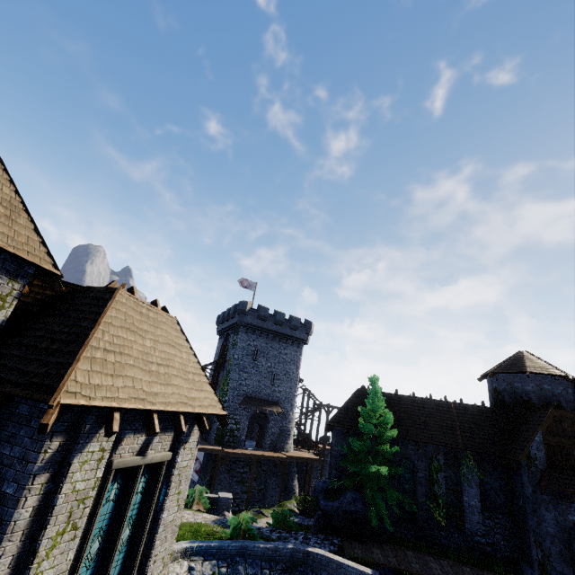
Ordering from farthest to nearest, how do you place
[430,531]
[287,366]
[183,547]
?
[287,366] → [430,531] → [183,547]

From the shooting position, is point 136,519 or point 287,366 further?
point 287,366

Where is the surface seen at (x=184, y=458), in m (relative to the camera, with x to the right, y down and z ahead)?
(-3.44, 5.73, 9.62)

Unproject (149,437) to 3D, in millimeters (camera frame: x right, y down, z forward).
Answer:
(-4017, 4358, 8375)

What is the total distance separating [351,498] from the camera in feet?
59.1

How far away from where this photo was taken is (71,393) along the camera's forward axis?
19.1ft

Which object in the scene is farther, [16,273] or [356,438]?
[356,438]

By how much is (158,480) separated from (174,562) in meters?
5.78

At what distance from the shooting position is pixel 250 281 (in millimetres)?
41156

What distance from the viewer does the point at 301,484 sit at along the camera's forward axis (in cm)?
3756

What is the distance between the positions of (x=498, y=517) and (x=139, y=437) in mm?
23109

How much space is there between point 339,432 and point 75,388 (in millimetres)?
21361

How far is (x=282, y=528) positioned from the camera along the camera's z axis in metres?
19.1

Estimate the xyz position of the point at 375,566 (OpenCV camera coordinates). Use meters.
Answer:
(4.50, 14.18, 14.61)

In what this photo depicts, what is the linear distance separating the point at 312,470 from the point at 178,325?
1225 inches

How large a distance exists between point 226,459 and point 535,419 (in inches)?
1053

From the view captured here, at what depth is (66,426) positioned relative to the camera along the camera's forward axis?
6.11 metres

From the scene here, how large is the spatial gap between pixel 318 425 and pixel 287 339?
15.3 metres

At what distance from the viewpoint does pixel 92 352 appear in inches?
268

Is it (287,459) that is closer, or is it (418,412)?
(418,412)

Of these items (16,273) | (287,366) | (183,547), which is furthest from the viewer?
(287,366)

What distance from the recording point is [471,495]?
19.2m

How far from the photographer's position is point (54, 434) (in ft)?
19.3
